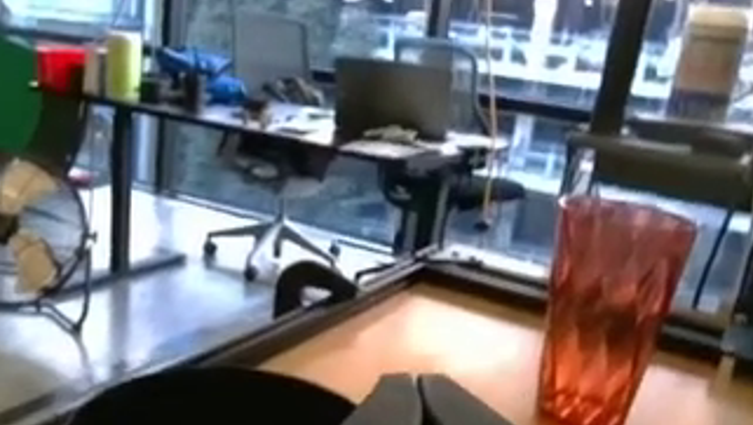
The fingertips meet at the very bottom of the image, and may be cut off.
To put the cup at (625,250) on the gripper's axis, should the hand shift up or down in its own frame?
Down.

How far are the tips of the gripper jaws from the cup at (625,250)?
438 millimetres.

